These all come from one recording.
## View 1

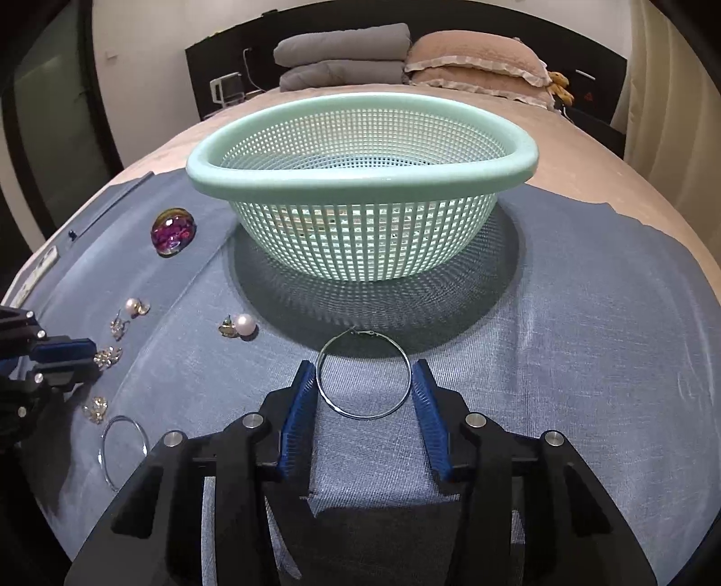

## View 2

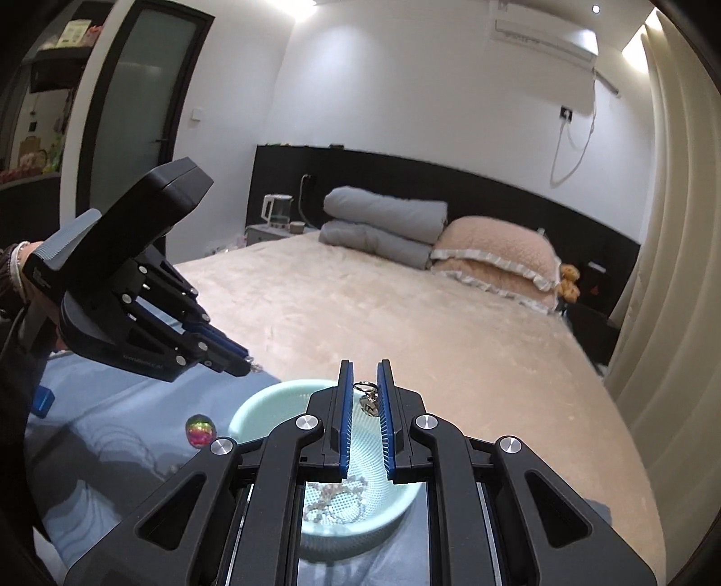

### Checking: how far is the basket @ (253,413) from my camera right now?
Close to 27.2 centimetres.

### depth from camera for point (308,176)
181.4 centimetres.

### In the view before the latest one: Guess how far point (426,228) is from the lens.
It's about 10.5 centimetres away.

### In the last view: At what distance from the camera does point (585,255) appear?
Roughly 124.0 centimetres.

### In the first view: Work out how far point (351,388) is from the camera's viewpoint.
Approximately 11.3 centimetres.

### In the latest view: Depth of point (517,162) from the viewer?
Roughly 133.0 centimetres from the viewpoint.

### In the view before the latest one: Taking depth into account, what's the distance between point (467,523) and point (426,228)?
approx 9.9 centimetres

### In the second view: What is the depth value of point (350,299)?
79.0 centimetres.

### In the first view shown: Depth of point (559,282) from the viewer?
Estimated at 13.8 centimetres.

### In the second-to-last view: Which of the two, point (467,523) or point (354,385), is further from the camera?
Point (354,385) sits farther back.

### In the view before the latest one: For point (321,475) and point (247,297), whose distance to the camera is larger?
That would be point (247,297).

